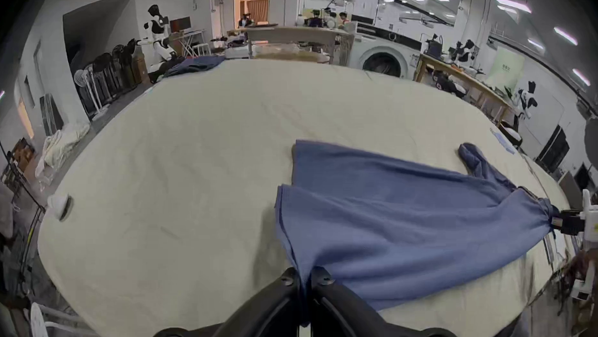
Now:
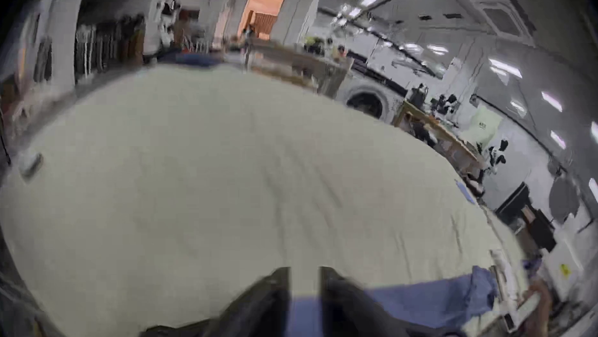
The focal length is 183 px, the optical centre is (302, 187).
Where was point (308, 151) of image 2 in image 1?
[329, 125]
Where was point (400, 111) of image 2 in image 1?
[420, 66]
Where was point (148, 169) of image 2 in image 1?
[171, 180]
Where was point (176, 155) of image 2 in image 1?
[195, 160]
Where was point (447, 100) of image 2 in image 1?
[465, 47]
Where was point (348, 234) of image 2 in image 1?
hidden
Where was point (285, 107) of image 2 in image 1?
[297, 86]
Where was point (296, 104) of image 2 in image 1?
[308, 80]
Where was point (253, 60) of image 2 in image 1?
[256, 47]
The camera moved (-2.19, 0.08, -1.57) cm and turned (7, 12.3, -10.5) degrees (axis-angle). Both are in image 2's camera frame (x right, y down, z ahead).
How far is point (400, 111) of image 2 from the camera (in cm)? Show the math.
In image 1: (420, 66)
Lens distortion: too large to triangulate
Depth by eye ≈ 160.2 cm
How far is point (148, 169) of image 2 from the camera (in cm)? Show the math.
In image 1: (171, 180)
Lens distortion: too large to triangulate
Depth by eye ≈ 21.6 cm
